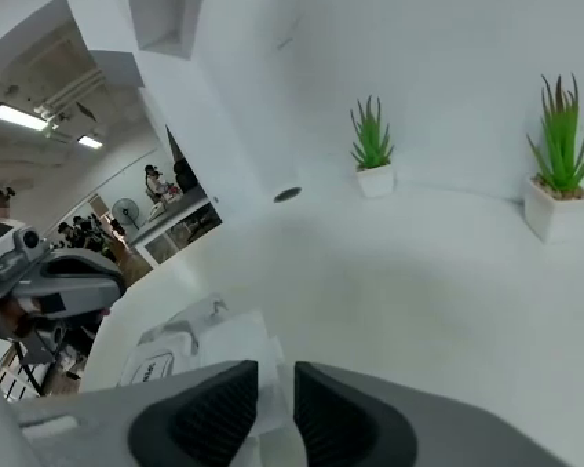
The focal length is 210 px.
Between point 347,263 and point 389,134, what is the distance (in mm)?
206

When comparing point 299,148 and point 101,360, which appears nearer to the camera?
point 101,360

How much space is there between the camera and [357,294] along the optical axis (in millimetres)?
174

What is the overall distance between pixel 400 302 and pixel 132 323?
39.8 centimetres

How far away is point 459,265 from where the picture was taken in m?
0.151

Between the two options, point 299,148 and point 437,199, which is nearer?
point 437,199

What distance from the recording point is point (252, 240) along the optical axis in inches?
13.90

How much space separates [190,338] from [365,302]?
0.149 metres

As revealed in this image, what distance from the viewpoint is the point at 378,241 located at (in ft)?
0.724

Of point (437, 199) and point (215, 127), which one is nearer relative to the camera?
point (437, 199)

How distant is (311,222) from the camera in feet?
1.052

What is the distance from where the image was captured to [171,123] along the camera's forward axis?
74.2cm

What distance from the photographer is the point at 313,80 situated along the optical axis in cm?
33.4

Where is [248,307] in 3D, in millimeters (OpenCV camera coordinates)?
(-47, 81, 212)

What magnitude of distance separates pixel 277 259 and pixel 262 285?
0.047 metres

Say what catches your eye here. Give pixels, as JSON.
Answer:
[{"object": "white wipe sheet", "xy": [236, 350]}, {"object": "pack", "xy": [159, 361]}]

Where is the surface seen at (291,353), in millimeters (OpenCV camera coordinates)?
(0, 94, 146)

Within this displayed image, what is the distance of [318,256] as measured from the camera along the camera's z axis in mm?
241
